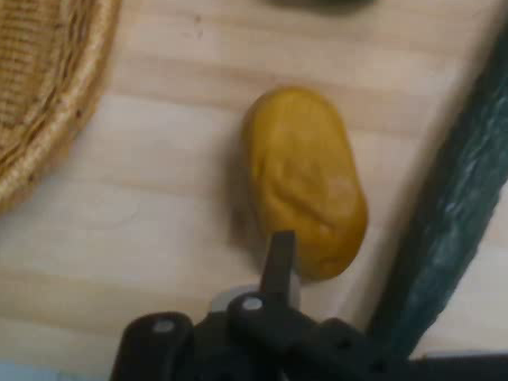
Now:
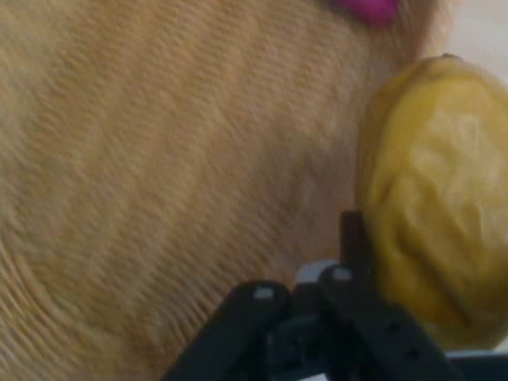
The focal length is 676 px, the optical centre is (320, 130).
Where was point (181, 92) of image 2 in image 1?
out of view
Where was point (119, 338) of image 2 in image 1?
out of view
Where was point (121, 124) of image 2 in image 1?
out of view
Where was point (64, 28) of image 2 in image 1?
out of view
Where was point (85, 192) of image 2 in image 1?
out of view
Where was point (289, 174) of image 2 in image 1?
out of view
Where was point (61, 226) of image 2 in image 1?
out of view
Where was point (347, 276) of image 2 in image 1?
on the gripper
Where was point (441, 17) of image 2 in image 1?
out of view
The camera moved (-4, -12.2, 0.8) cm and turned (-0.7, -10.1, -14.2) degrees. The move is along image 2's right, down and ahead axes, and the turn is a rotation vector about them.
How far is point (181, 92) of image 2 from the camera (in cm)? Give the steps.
Same point in image 1: out of view, so can't triangulate
Estimated depth: about 38.3 cm
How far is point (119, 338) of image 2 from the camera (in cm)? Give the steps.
Same point in image 1: out of view, so can't triangulate
Estimated depth: about 35.8 cm
